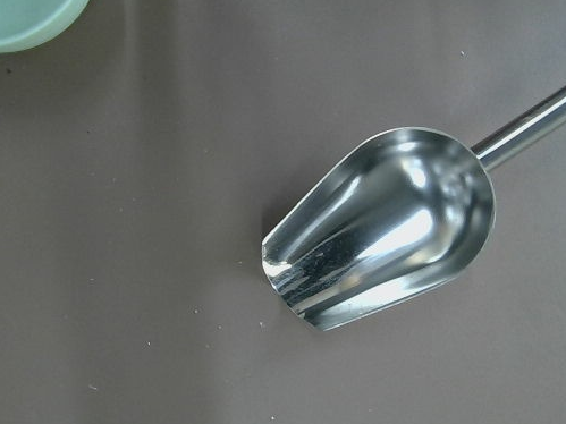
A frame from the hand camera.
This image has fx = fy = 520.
camera to the brown table located at (95, 327) distance pls
No need to be exact. Say it as you would aloud. -> thirty-four centimetres
Checking: how far is the shiny metal scoop located at (383, 229) from my camera right now? No need to be exact. Say it as you would aloud. -> thirty-two centimetres
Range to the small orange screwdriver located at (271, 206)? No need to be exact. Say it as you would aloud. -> can't see any small orange screwdriver
